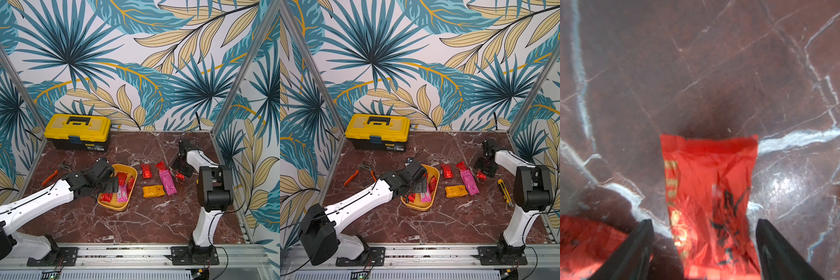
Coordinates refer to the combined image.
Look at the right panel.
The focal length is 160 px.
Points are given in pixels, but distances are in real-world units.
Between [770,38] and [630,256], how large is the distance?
13.0 cm

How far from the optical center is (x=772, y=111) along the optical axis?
102 mm

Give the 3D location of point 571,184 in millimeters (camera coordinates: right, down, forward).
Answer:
(-103, 33, 129)

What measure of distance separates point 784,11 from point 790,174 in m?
0.096

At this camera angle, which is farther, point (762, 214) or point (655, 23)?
point (762, 214)

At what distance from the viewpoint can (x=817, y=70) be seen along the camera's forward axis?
94 millimetres

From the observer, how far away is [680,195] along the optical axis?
0.096 m

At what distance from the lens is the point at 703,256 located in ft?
0.338

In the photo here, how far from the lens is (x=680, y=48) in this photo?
0.326 feet

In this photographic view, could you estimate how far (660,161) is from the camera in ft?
0.385

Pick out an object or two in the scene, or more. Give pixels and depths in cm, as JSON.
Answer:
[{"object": "red tea bag", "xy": [709, 184], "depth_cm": 9.0}]

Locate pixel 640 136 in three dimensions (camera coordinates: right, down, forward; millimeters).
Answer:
(-43, -2, 115)

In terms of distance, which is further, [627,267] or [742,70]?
[742,70]

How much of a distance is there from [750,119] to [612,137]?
99 millimetres

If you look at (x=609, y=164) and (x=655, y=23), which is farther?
(x=609, y=164)

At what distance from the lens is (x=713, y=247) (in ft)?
0.320

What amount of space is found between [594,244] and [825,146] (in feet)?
0.561

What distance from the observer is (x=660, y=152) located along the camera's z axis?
0.116 metres
